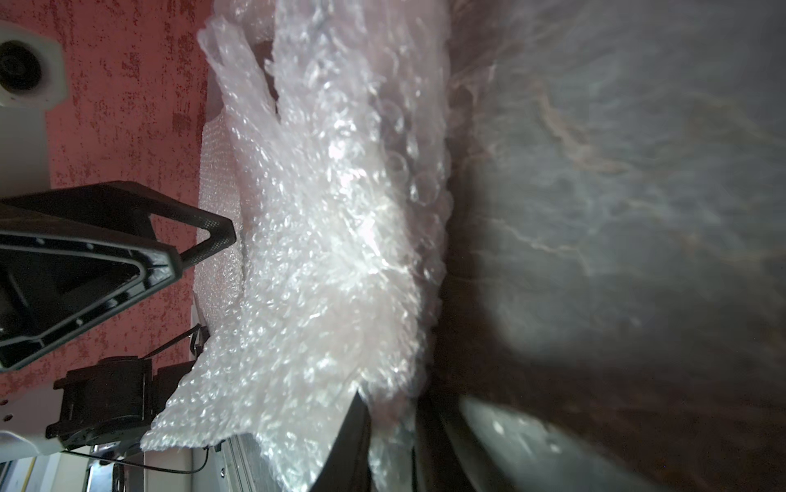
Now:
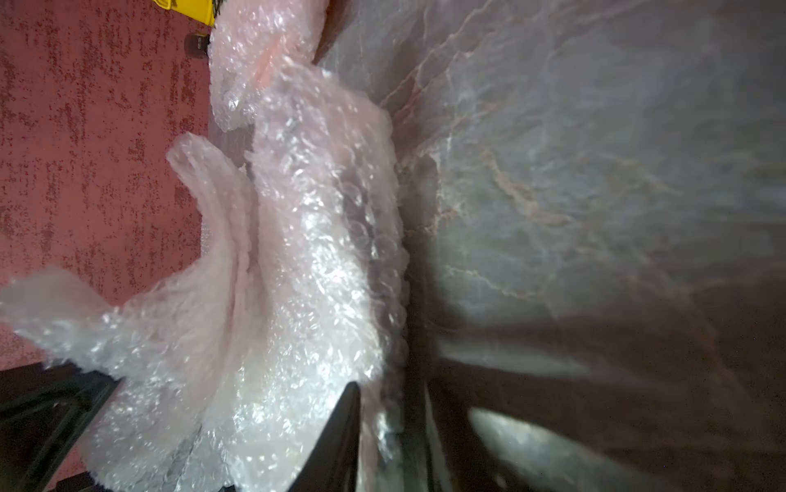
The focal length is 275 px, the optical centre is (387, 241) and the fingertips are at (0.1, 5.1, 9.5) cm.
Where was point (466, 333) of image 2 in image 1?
[482, 284]
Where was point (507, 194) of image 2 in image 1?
[554, 135]
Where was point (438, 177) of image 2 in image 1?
[472, 113]
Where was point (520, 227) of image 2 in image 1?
[564, 174]
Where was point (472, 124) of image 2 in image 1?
[524, 50]
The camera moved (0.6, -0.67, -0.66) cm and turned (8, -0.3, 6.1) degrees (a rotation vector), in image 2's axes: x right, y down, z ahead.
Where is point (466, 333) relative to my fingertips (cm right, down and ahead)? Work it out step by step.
In image 1: (482, 284)
Lens distortion: small
Corrected for the turn = (482, 284) rotated by (-8, 0.3, -6.1) degrees = (493, 314)
Disparity in x = 493 − 466 = 27 px
Pixels from centre = 493 − 387 = 106 px
Depth = (focal length × move right − pixels from centre × move ahead) / disparity = (275 × 0.6 − 106 × (-0.66)) / 27 = (165 − (-69.96)) / 27 = 234.96 / 27 = 8.7 cm
Right of the camera ≈ 2.5 cm
Down from the camera ≈ 2.7 cm
From the fingertips = (right, down, depth) − fingertips = (2.5, 2.7, 8.7) − (0.1, 5.1, 9.5) = (2.4, -2.4, -0.8) cm
Between the fingers? no
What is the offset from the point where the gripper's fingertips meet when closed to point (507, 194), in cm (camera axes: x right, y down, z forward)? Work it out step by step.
In image 1: (554, 135)
Lens distortion: small, but non-square pixels can throw off triangulation
Depth by eye ≈ 7.8 cm
Right of the camera = (x − centre x) × depth / focal length = (507 − 387) × 7.8 / 275 = 3.4 cm
Down from the camera = (y − centre y) × depth / focal length = (194 − 241) × 7.8 / 275 = -1.3 cm
From the fingertips = (right, down, depth) − fingertips = (3.4, -1.3, 7.8) − (0.1, 5.1, 9.5) = (3.3, -6.4, -1.7) cm
Between the fingers? no
